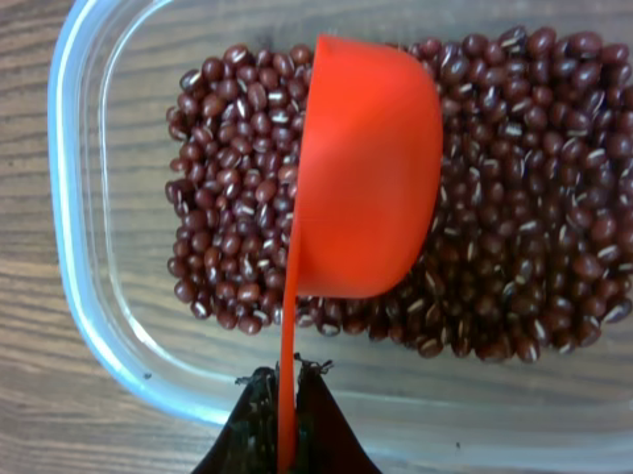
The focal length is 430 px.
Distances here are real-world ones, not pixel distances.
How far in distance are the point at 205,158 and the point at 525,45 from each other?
0.099 metres

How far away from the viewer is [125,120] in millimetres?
175

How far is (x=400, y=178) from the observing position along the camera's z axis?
0.322ft

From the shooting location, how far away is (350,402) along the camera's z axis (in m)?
0.174

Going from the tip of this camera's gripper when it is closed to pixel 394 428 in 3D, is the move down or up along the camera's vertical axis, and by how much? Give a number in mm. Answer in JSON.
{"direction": "down", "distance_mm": 41}

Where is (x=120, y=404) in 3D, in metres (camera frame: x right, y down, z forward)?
(-0.091, 0.078, 0.194)

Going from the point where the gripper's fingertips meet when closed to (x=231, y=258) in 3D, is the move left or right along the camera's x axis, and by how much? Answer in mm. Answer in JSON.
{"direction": "left", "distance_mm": 22}

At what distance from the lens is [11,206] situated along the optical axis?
190 millimetres

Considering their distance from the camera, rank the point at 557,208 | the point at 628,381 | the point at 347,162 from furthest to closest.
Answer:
the point at 628,381 → the point at 557,208 → the point at 347,162

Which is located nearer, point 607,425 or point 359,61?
point 359,61

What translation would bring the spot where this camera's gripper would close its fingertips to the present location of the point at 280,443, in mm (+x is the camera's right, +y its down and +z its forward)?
(-1, -3, -30)

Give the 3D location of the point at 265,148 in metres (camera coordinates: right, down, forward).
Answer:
(-0.016, -0.027, 0.129)

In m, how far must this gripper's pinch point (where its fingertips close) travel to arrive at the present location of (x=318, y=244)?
0.033

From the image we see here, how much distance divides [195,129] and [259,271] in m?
0.049

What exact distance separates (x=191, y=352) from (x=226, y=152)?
96mm

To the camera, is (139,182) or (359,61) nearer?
(359,61)

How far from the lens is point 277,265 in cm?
12.9

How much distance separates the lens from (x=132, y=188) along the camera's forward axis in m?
0.179

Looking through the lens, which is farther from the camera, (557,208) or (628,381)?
(628,381)

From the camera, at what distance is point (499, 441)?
16.4 centimetres

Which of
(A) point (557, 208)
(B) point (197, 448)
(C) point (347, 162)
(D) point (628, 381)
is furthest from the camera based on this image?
(B) point (197, 448)

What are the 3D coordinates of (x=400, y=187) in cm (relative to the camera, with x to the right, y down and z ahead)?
(1.9, -1.1, 9.8)

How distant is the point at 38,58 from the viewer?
178mm

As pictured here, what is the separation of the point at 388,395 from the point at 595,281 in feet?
0.290

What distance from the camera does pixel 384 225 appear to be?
98mm

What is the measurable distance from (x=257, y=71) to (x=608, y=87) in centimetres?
9.7
